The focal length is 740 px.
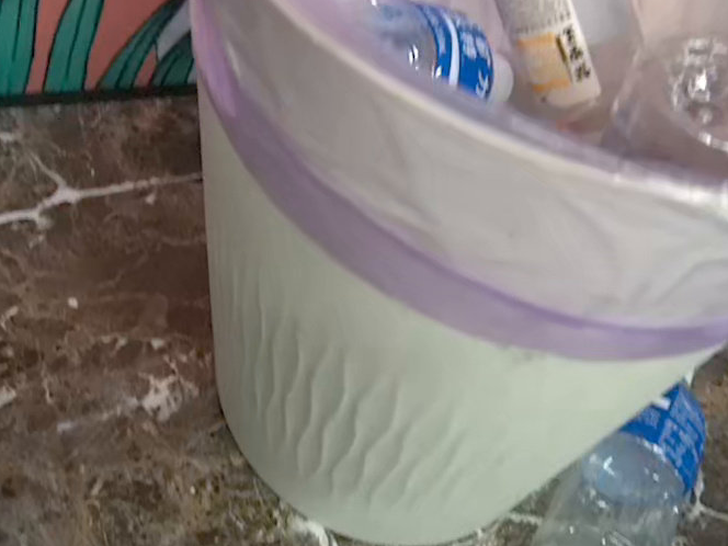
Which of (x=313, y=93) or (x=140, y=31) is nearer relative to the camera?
(x=313, y=93)

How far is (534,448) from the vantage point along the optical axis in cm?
28.3

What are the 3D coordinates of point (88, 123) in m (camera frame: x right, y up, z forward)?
(-0.209, 0.104, 0.548)

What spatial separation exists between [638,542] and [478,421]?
0.172 m

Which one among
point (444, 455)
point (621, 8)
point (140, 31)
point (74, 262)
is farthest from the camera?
point (140, 31)

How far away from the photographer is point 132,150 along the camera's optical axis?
541 millimetres

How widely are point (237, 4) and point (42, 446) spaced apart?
307mm

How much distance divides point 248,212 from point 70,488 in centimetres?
23.7

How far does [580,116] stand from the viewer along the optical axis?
36.6cm

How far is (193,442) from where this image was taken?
425 millimetres

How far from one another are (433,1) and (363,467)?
0.236 metres

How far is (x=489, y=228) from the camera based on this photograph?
0.598 ft

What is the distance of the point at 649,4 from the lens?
1.227ft

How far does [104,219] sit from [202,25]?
1.030ft

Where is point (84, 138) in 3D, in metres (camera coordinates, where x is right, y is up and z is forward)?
(-0.208, 0.092, 0.538)

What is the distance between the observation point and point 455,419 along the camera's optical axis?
26.4cm

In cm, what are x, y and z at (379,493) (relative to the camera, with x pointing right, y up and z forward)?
(0.6, -9.6, 34.0)

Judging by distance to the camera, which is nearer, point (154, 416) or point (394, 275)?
point (394, 275)

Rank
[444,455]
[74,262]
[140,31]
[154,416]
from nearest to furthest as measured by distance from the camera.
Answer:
[444,455]
[154,416]
[74,262]
[140,31]

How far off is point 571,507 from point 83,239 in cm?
34.1

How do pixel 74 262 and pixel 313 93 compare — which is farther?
pixel 74 262

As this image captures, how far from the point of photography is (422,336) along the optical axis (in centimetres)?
22.7

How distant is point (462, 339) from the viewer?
0.728ft
